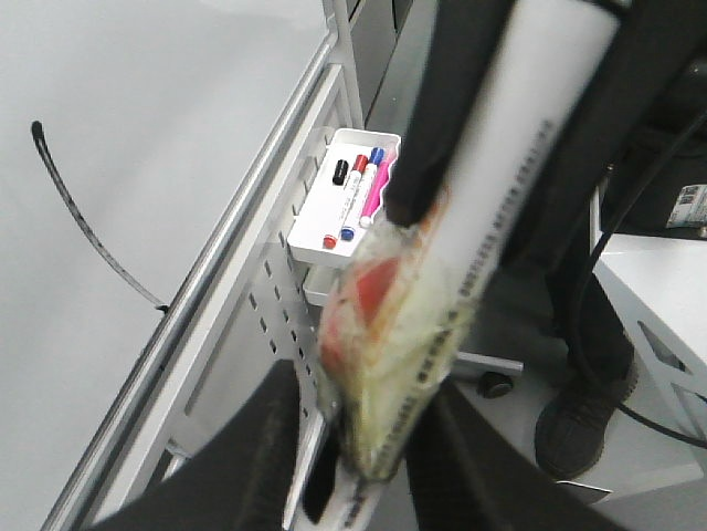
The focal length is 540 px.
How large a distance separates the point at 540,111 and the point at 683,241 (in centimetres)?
48.9

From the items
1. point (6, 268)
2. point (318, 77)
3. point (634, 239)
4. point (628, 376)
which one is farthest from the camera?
point (628, 376)

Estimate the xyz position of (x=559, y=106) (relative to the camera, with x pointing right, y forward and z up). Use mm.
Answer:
(30, 81, 20)

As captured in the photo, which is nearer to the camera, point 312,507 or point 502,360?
point 312,507

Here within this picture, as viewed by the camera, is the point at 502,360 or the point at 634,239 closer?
the point at 634,239

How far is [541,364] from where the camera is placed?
1238mm

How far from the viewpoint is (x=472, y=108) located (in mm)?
84

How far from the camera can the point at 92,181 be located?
0.295 m

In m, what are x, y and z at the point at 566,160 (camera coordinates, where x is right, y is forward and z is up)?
(0.031, 0.081, 0.012)

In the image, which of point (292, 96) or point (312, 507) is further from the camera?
point (292, 96)

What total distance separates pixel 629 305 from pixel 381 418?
0.465 metres

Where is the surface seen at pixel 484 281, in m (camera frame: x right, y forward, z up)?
(0.021, 0.089, -0.006)

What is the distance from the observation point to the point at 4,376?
258mm

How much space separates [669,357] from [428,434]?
482 mm

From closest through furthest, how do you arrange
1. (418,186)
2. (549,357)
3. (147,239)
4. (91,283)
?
(418,186) → (91,283) → (147,239) → (549,357)

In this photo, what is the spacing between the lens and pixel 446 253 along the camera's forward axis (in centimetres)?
8.9

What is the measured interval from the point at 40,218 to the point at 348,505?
0.228 metres

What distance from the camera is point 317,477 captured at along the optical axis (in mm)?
111

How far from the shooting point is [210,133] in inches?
15.68

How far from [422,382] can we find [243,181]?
1.244 feet

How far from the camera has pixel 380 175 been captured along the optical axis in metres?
0.656

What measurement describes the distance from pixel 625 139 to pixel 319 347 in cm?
6.6

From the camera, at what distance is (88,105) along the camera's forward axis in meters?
0.286
